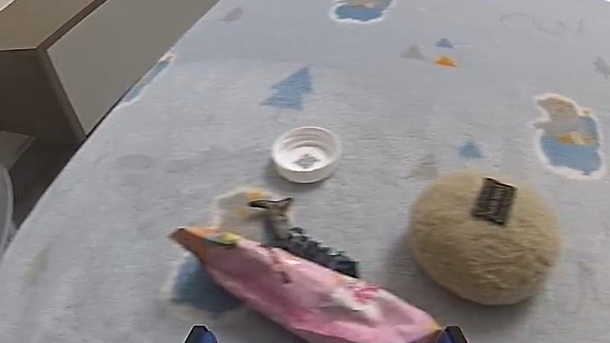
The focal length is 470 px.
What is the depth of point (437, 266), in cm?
20.8
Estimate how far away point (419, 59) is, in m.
0.35
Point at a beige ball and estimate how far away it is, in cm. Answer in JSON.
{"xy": [480, 260], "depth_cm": 19.6}
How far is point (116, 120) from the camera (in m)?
0.33
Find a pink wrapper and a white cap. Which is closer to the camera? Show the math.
Pink wrapper: pixel (362, 325), depth ≈ 19.9 cm
White cap: pixel (304, 154), depth ≈ 28.4 cm
Compare the depths: 19.9 < 28.4
Closer to the camera: pink wrapper
